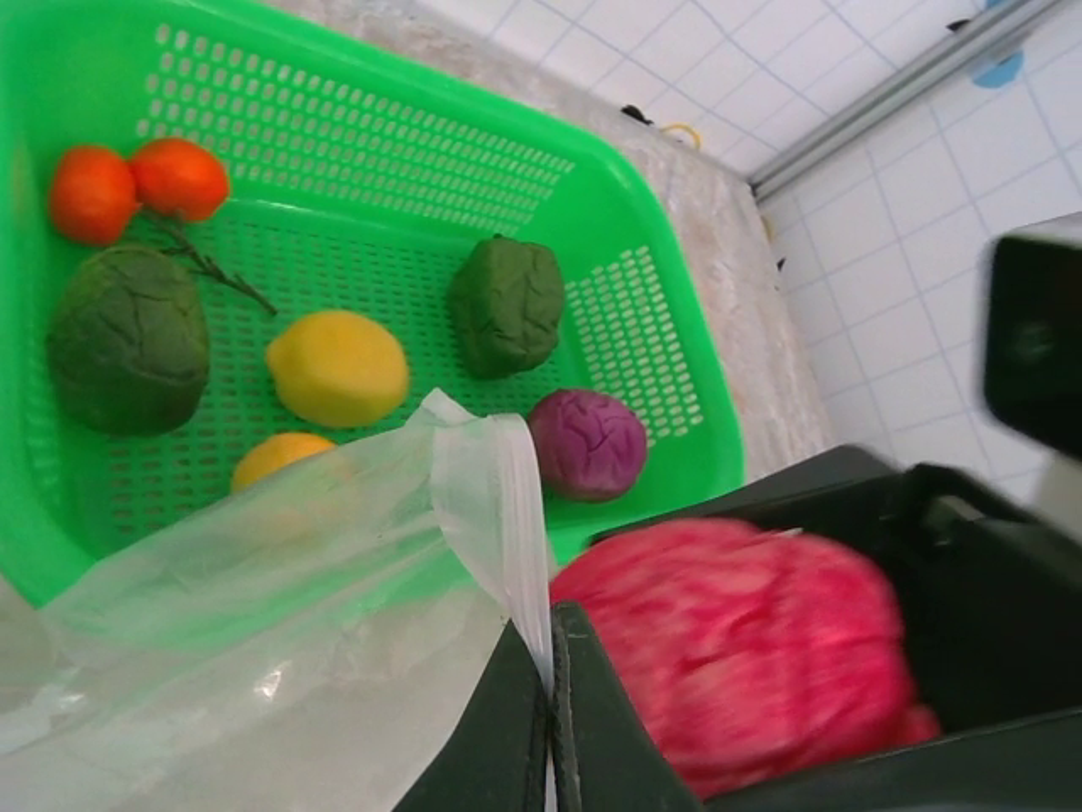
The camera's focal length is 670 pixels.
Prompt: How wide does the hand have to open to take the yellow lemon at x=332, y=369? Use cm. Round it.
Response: 6cm

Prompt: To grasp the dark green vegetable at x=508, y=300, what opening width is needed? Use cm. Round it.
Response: 7cm

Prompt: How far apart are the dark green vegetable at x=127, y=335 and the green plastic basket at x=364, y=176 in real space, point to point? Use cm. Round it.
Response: 18cm

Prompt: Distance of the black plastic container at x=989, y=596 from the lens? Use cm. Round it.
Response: 13cm

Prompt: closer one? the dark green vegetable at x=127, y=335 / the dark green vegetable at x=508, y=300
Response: the dark green vegetable at x=127, y=335

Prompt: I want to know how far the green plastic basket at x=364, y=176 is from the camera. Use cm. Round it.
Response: 37cm

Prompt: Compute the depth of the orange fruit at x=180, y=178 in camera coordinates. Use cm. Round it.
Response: 30cm

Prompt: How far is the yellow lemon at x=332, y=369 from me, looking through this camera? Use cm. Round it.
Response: 31cm

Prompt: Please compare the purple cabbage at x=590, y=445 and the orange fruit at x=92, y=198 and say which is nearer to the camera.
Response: the orange fruit

